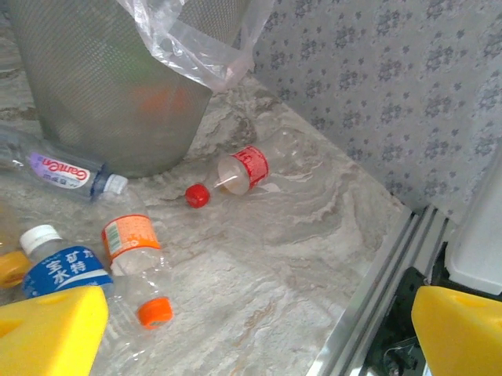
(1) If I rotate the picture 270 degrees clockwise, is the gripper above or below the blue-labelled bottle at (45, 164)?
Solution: above
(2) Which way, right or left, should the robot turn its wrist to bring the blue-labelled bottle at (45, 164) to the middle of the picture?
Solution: left
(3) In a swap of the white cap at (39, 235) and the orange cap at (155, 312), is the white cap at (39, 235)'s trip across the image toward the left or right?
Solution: right
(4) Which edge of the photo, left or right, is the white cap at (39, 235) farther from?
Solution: right
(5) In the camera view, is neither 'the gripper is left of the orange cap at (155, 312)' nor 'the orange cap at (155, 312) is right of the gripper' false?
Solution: no
